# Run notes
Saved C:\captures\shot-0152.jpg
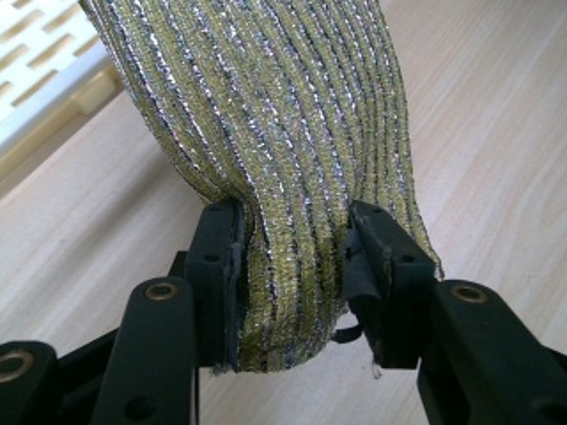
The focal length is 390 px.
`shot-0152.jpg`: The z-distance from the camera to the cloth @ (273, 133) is 3 inches.
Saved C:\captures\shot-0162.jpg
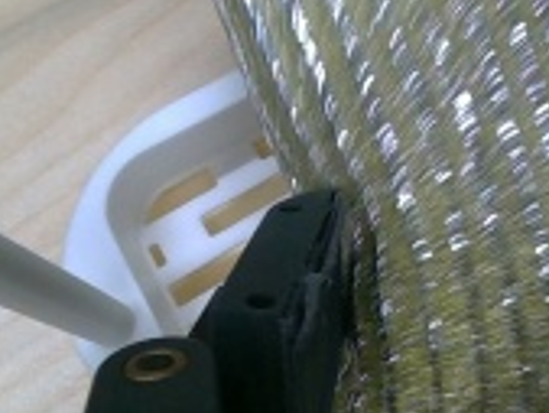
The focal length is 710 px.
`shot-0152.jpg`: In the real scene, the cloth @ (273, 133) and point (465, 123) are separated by 6 inches, point to point.
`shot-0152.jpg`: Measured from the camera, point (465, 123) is 8 inches away.
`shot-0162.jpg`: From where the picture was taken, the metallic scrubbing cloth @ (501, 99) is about 4 inches away.
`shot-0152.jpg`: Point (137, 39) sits 3 inches from the camera.
